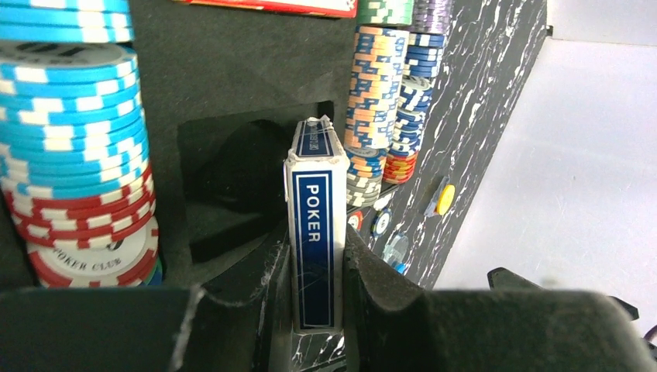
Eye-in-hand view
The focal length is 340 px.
Q1. Which of the surface at (132, 246) and the surface at (388, 187) is the camera farther from? Tell me briefly.
A1. The surface at (388, 187) is more distant.

Q2. How much more distant than the surface at (337, 74) is the surface at (522, 146)? Tell me briefly.
A2. 568 millimeters, approximately.

Q3. Guess how far the surface at (95, 176) is from the lens. Tell me briefly.
A3. About 94 millimeters.

Q4. Can you tell how far the surface at (554, 17) is from the camera? Tell me briefly.
A4. It's roughly 700 millimeters from the lens.

Q5. Where along the depth axis is the surface at (542, 210), counting from the camera? Tell me briefly.
A5. Roughly 697 millimeters.

